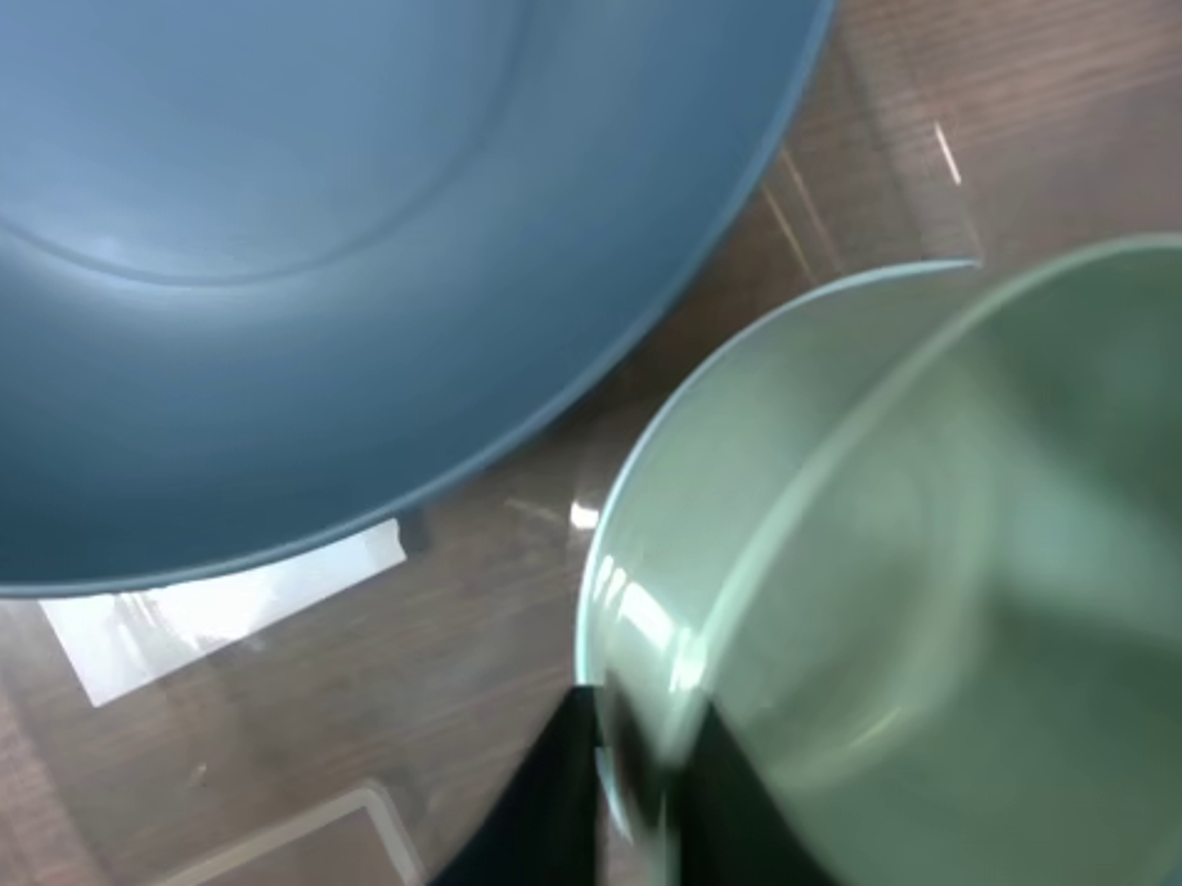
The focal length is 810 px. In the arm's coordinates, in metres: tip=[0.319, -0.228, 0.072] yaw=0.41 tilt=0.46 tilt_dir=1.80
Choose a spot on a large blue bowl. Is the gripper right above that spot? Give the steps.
Large blue bowl: pixel (276, 232)
Where the gripper would land: (607, 594)
Error right in the picture ≈ -0.062 m
Error up in the picture ≈ 0.071 m
Picture right, in the arm's axes = (cos(yaw), sin(yaw)) = (cos(0.41), sin(0.41)) = (0.917, 0.399)
Picture up, in the arm's axes = (-sin(yaw), cos(yaw)) = (-0.399, 0.917)
Move = error right · picture right + error up · picture up = -0.062 · (0.917, 0.399) + 0.071 · (-0.399, 0.917) = (-0.085, 0.040) m
New position = tip + move = (0.319, -0.228) + (-0.085, 0.040) = (0.234, -0.188) m
Length of the move = √((-0.085)² + 0.040²) = 0.094 m
Lined up (within 0.02 m)? 0.094 ≥ 0.02, so no
